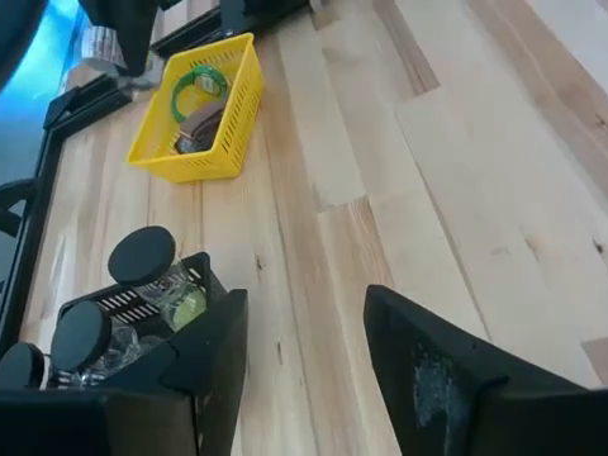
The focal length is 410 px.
[request] Would you need to slide right to line up with the yellow bin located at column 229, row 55? Yes or no?
[reply] no
[request] How far does the hand have to reach forward to get level with the yellow bin? [inches]
[reply] Around 14.9 inches forward.
[request] Along the gripper's own up/down axis, how far is the yellow bin from the gripper's pointing line? [inches]
[reply] 3.3 inches up.
